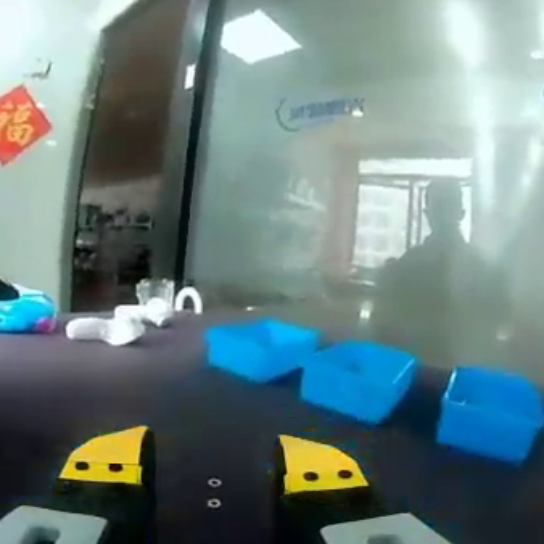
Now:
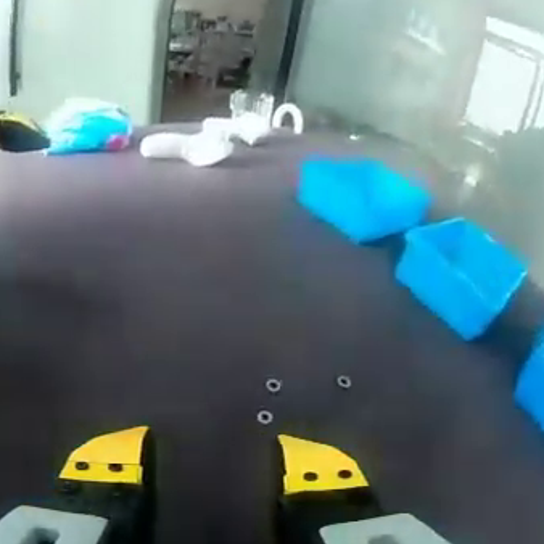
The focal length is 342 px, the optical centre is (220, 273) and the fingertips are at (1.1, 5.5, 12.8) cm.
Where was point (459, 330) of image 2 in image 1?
[368, 419]
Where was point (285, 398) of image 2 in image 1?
[227, 488]
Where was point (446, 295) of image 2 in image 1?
[349, 396]
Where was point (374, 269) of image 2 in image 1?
[282, 397]
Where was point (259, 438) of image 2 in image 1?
[214, 516]
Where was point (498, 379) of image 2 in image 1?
[414, 437]
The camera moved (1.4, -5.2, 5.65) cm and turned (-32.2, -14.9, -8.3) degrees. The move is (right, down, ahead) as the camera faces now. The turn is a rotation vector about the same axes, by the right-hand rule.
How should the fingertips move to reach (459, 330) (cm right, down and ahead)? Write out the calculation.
In image 1: (368, 419)
Lens distortion: too large to triangulate
Depth by eye ≈ 26.1 cm
Right of the camera ≈ 22.4 cm
Down from the camera ≈ 5.4 cm
Offset = (right, down, depth) - fingertips = (22.4, 5.4, 26.1) - (1.1, 5.5, 12.8) = (21.3, -0.1, 13.3) cm
If I closed now, would that point be between the fingertips? no
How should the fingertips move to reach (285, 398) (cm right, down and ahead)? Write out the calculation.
In image 1: (227, 488)
Lens distortion: too large to triangulate
Depth by eye ≈ 20.1 cm
Right of the camera ≈ 4.0 cm
Down from the camera ≈ 7.8 cm
Offset = (right, down, depth) - fingertips = (4.0, 7.8, 20.1) - (1.1, 5.5, 12.8) = (2.9, 2.3, 7.3) cm
If I closed now, would that point be between the fingertips? no
